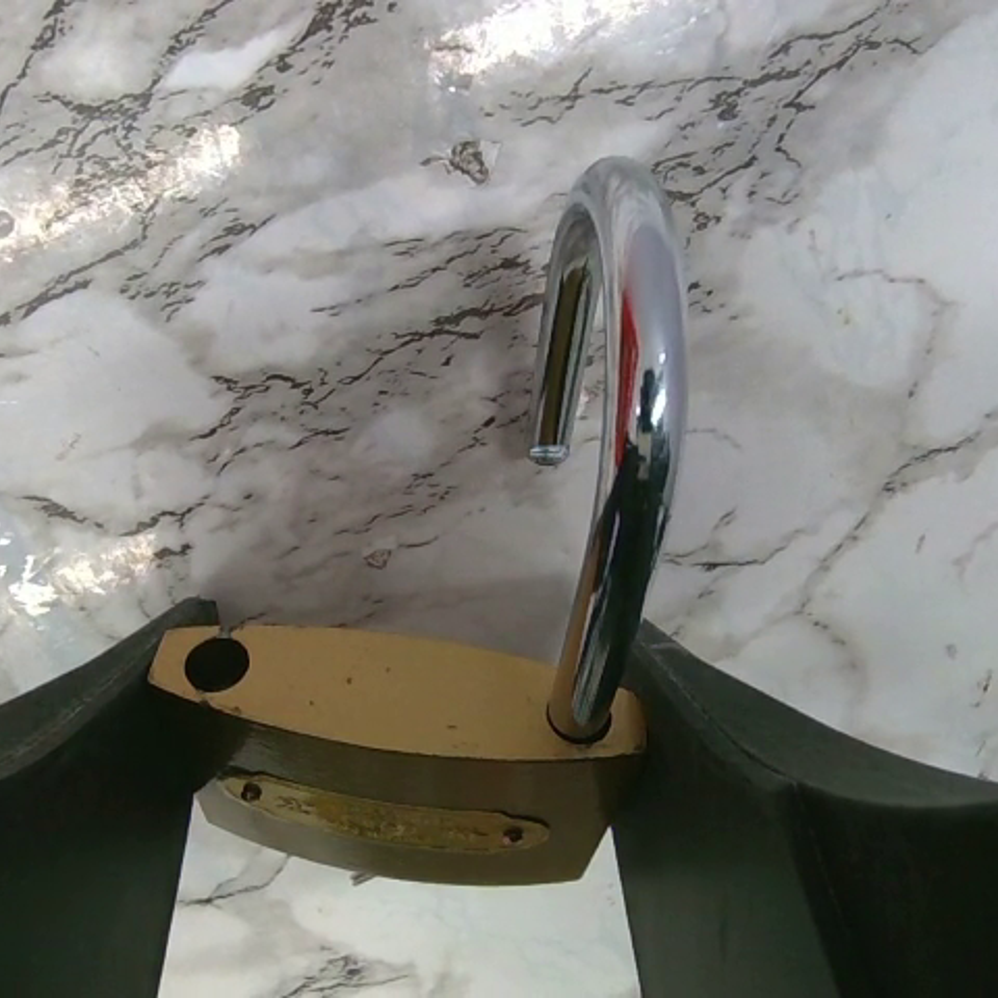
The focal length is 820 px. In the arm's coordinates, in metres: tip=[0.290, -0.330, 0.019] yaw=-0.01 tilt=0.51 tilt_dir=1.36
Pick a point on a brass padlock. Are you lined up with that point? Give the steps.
Brass padlock: at (375, 753)
Going straight down, the gripper lands at: (403, 611)
Gap right in the image ≈ -0.007 m
Gap up in the image ≈ 0.006 m, after correcting for the viewing angle (in raw pixels, the point is below the landing spot)
Image right, in the arm's axes = (cos(yaw), sin(yaw)) = (cos(-0.01), sin(-0.01)) = (1.000, -0.010)
Image up, in the arm's axes = (-sin(yaw), cos(yaw)) = (0.010, 1.000)
Move = gap right · image right + gap up · image up = -0.007 · (1.000, -0.010) + 0.006 · (0.010, 1.000) = (-0.007, 0.006) m
Target = tip + move = (0.290, -0.330) + (-0.007, 0.006) = (0.283, -0.324) m
Distance to move = √((-0.007)² + 0.006²) = 0.009 m
Lined up (within 0.02 m)? 0.009 < 0.02, so yes
